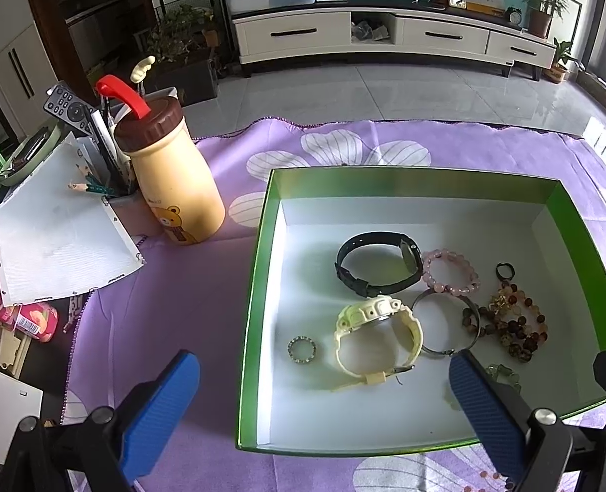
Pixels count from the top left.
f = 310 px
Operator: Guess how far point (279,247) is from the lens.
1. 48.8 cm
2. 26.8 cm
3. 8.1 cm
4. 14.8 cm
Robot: 2
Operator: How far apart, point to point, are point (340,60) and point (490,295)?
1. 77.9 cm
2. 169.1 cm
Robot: 2
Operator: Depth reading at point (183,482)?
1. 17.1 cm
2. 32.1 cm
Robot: 1
